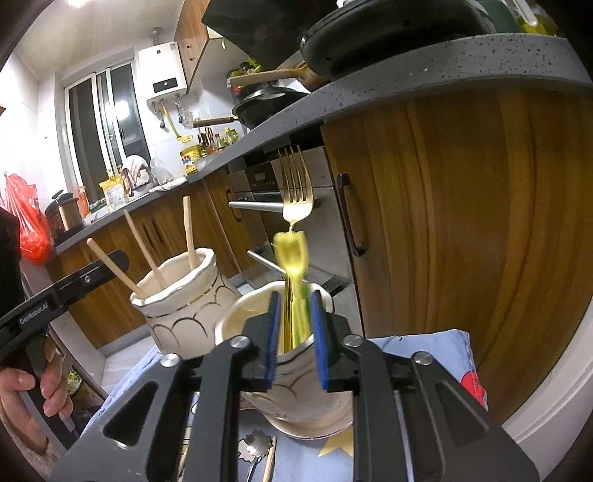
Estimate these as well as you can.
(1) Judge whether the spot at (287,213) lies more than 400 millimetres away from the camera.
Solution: no
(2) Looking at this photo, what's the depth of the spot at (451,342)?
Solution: 18.0 centimetres
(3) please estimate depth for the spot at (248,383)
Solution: 6.4 centimetres
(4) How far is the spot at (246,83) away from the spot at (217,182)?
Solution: 59.0 centimetres
